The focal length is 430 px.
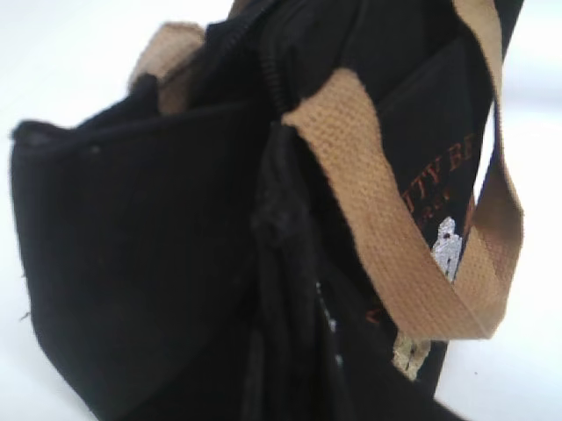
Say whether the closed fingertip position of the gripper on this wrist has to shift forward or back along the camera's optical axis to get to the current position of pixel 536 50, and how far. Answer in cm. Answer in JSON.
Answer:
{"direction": "forward", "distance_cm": 26.1}

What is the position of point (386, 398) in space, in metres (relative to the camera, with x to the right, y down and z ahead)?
(0.016, 0.031, 0.068)

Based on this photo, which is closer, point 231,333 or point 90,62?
point 231,333

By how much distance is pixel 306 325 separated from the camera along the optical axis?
3.42 inches

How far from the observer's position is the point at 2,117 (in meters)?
0.35

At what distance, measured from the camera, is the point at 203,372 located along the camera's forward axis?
2.91 inches

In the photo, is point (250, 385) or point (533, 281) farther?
point (533, 281)

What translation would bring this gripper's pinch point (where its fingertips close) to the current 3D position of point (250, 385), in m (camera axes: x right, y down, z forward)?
(-0.007, -0.002, -0.050)

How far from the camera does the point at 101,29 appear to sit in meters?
0.40

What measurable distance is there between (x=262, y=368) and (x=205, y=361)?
0.41 inches

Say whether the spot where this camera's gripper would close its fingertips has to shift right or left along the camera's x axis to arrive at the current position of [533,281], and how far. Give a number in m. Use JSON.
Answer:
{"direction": "right", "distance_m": 0.161}

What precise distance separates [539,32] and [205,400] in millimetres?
444

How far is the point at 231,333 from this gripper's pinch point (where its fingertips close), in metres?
0.04

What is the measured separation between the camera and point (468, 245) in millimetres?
249

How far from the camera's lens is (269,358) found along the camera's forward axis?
8.1cm

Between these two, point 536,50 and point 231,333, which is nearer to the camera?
point 231,333

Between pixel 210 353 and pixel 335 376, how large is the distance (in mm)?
24

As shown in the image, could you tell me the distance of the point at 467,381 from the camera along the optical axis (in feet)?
0.85

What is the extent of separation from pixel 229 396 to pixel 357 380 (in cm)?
2.2

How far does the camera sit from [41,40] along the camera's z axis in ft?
1.27

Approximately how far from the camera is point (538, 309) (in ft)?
0.90

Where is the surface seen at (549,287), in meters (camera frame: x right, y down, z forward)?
(0.172, 0.058, 0.281)

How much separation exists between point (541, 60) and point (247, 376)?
1.334ft

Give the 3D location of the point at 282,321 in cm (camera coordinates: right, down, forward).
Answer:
(0.0, 2.5, 8.7)

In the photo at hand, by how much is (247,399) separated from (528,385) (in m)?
0.25
